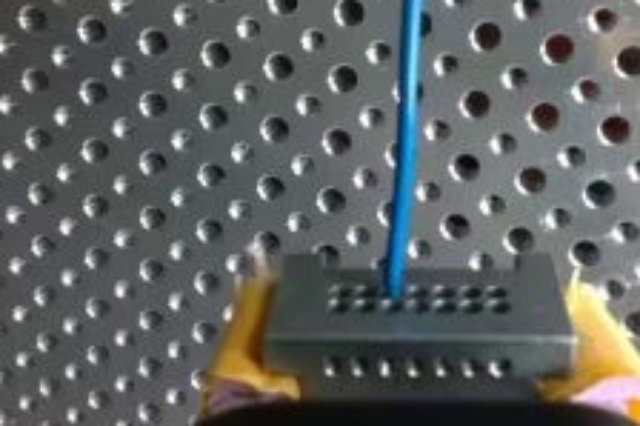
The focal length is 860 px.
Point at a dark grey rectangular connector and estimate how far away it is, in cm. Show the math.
Location: (472, 338)
Endpoints: (270, 325), (570, 325)
Size in pixels = 570 - 270 = 300 px
True size ~ 3.9 cm
Depth = focal length * true size / size in pixels = 860 * 3.9 / 300 = 11.2 cm
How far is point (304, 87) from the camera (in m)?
0.258
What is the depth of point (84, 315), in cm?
30.9
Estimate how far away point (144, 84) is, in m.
0.269
